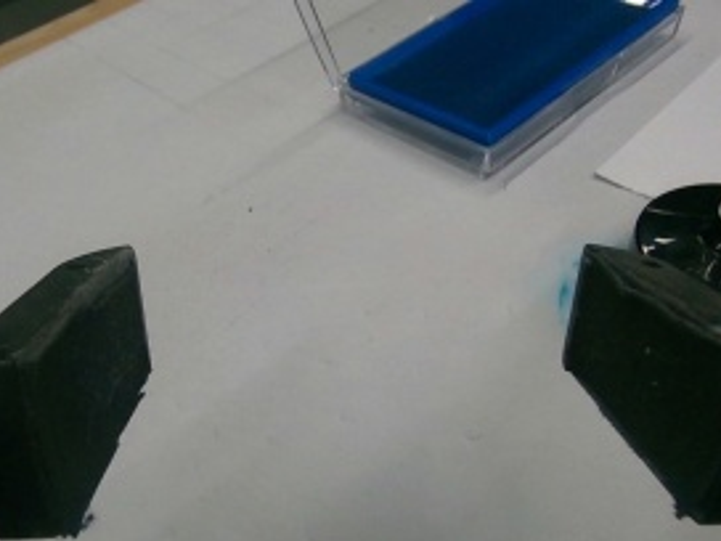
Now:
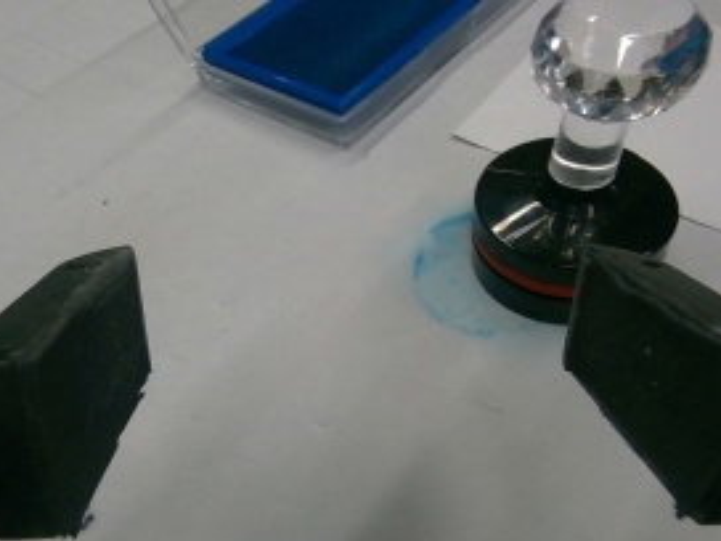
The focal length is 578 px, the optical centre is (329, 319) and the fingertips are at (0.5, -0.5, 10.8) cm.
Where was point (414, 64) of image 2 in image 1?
[557, 104]
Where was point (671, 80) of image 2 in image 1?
out of view
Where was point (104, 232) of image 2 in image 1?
[249, 237]
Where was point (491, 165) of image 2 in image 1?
[650, 205]
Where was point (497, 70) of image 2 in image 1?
[638, 115]
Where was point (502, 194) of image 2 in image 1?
[663, 233]
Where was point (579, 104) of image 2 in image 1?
out of view
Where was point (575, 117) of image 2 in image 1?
out of view
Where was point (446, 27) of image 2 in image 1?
[591, 71]
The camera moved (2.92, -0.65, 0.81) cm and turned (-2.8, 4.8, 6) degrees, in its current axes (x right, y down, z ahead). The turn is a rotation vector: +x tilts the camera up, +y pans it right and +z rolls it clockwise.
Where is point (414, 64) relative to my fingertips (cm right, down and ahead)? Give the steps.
Same point in image 1: (557, 104)
Lens distortion: small
Without the rotation = (557, 104) rotated by (2.8, -4.8, -6) degrees = (482, 58)
Shift in x = 482 − 414 = 68 px
Pixels from centre = 482 − 329 = 153 px
Depth = (focal length × move right − pixels from centre × move ahead) / shift = (578 × 2.92 − 153 × 0.81) / 68 = (1687.76 − 123.93) / 68 = 1563.83 / 68 = 23.0 cm
Right of the camera = (x − centre x) × depth / focal length = (414 − 329) × 23.0 / 578 = 3.4 cm
Down from the camera = (y − centre y) × depth / focal length = (64 − 319) × 23.0 / 578 = -10.1 cm
From the fingertips = (right, down, depth) − fingertips = (3.4, -10.1, 23.0) − (0.5, -0.5, 10.8) = (2.9, -9.6, 12.2) cm
Between the fingers? no
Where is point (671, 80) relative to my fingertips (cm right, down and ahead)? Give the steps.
Same point in image 1: out of view, so can't triangulate
Depth by eye ≈ 11.5 cm
Right of the camera = (x − centre x) × depth / focal length = (671 − 329) × 11.5 / 578 = 6.8 cm
Down from the camera = (y − centre y) × depth / focal length = (80 − 319) × 11.5 / 578 = -4.8 cm
From the fingertips = (right, down, depth) − fingertips = (6.8, -4.8, 11.5) − (0.5, -0.5, 10.8) = (6.3, -4.3, 0.7) cm
Between the fingers? no
